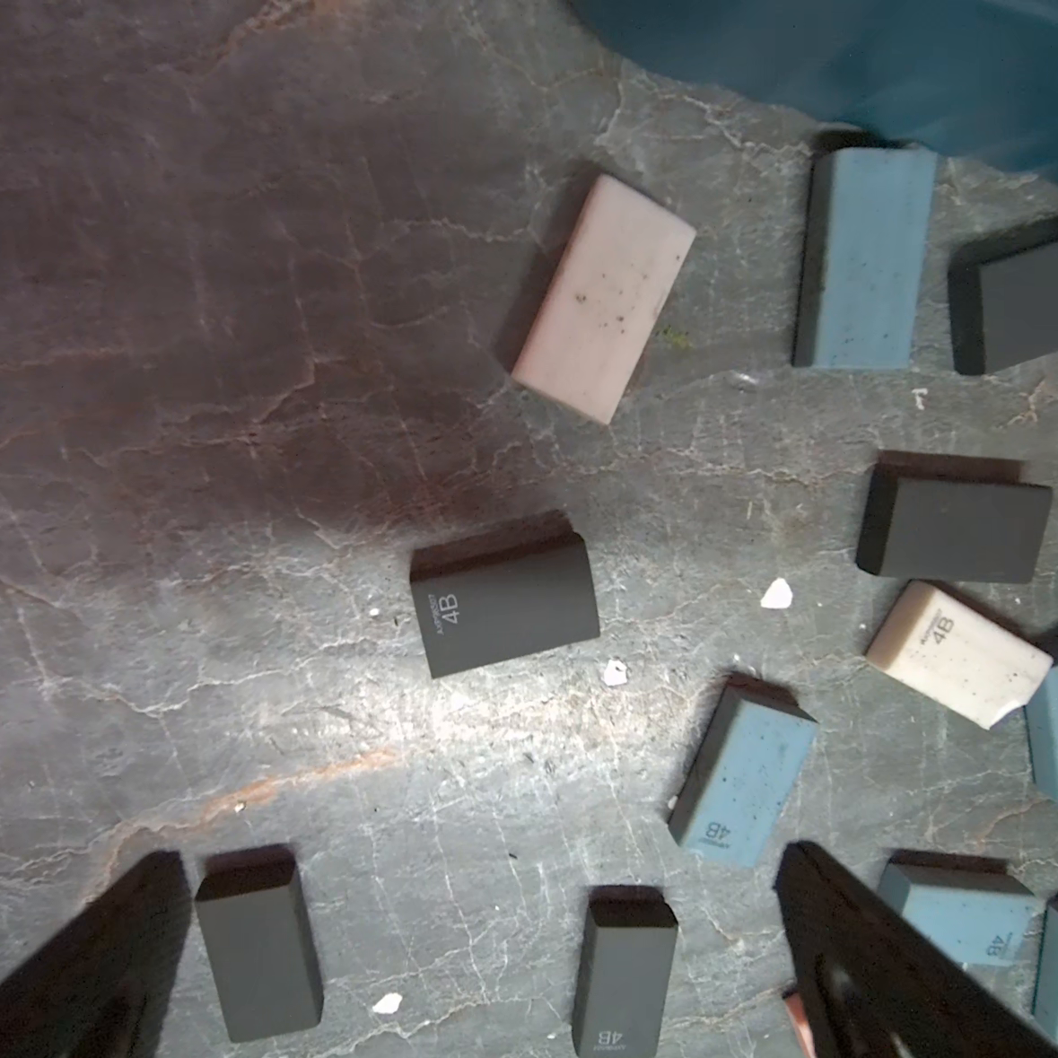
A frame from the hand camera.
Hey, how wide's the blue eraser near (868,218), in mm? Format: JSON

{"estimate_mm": 27}

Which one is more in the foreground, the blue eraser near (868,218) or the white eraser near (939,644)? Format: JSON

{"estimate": "blue eraser"}

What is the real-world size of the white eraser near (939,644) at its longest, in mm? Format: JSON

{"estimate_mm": 48}

